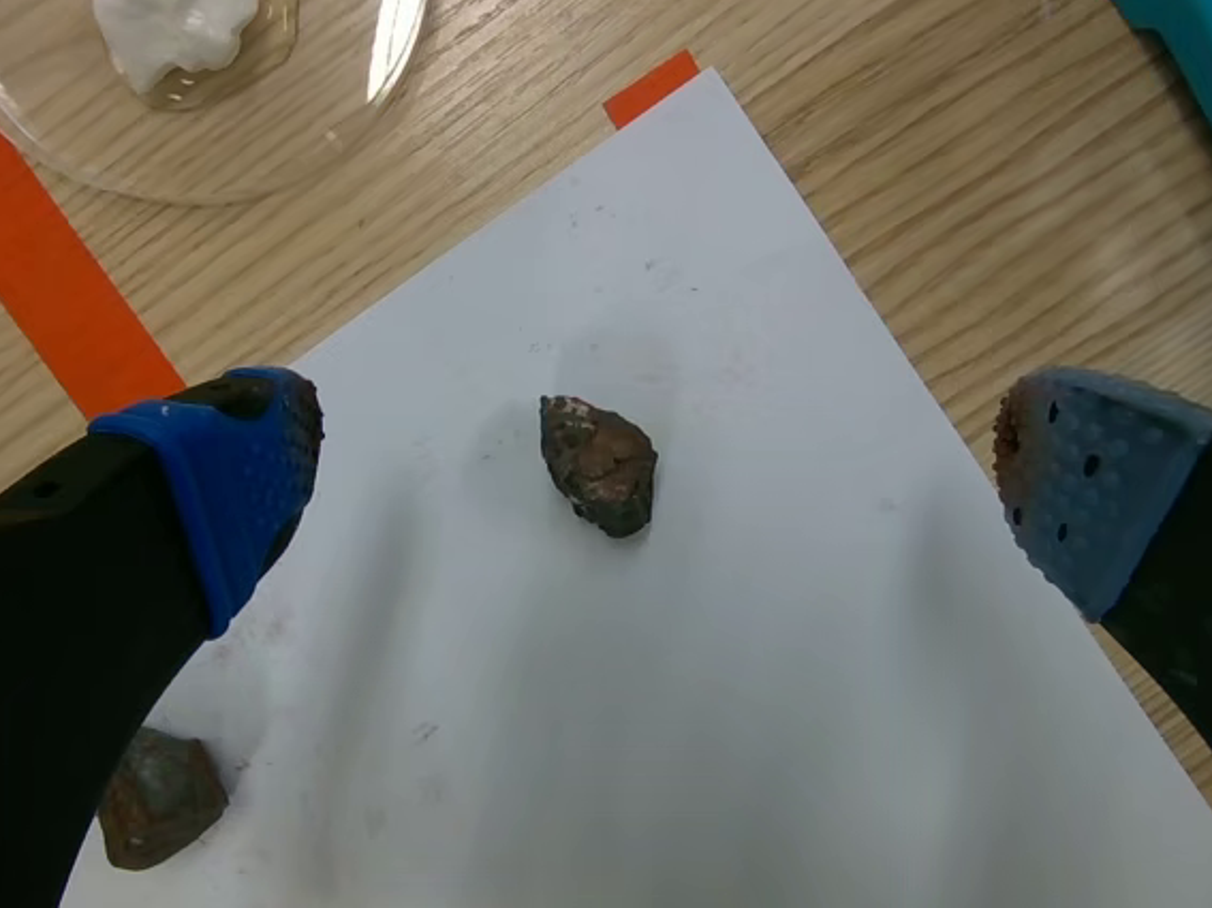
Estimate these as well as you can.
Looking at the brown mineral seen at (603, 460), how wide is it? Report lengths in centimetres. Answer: around 1.9cm
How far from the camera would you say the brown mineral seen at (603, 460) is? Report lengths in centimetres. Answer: around 14.5cm
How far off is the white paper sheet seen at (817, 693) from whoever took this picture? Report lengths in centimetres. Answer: around 16.5cm
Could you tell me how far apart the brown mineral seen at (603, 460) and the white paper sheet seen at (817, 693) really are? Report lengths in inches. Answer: around 2.6in
